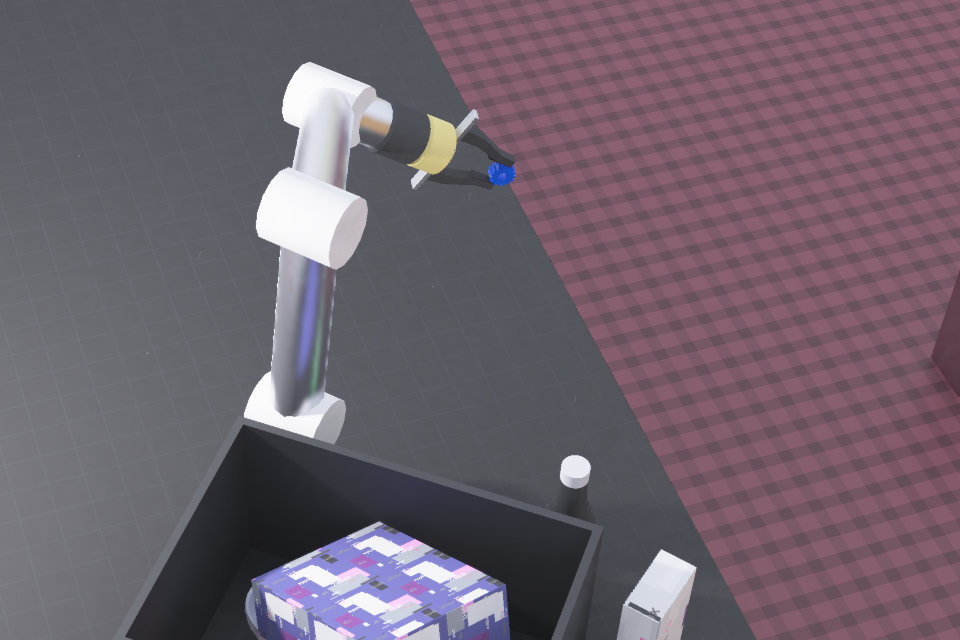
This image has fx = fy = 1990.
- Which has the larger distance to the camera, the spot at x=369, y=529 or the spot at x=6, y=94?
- In this photo, of the spot at x=369, y=529 and the spot at x=6, y=94, the more distant one is the spot at x=6, y=94.
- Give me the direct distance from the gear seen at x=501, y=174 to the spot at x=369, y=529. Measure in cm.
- The straight-line distance between the gear seen at x=501, y=174 and the spot at x=369, y=529 is 59 cm.
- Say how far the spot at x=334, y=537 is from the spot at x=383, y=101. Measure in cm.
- The spot at x=334, y=537 and the spot at x=383, y=101 sit about 53 cm from each other.
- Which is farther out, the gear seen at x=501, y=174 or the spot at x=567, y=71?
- In this photo, of the gear seen at x=501, y=174 and the spot at x=567, y=71, the more distant one is the spot at x=567, y=71.
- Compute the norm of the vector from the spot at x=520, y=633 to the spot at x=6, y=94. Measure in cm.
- The real-world distance between the spot at x=520, y=633 and the spot at x=6, y=94 is approximately 110 cm.
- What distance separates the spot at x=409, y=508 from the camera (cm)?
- Judging by eye, the spot at x=409, y=508 is 209 cm from the camera.
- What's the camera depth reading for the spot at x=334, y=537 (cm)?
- From the viewpoint of this photo, the spot at x=334, y=537 is 217 cm away.
